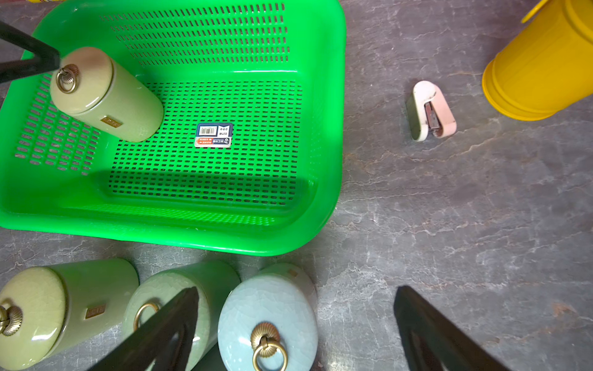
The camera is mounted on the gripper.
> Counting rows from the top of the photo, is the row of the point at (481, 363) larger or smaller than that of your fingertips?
larger
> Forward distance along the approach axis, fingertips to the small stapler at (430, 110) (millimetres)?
200
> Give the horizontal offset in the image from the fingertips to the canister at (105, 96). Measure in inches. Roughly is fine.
9 left
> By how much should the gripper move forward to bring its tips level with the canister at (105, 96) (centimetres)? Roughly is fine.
19
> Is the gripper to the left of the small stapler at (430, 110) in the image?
yep
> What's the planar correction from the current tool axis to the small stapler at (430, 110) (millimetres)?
164 right, 48 up
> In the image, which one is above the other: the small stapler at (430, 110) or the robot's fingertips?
the small stapler at (430, 110)
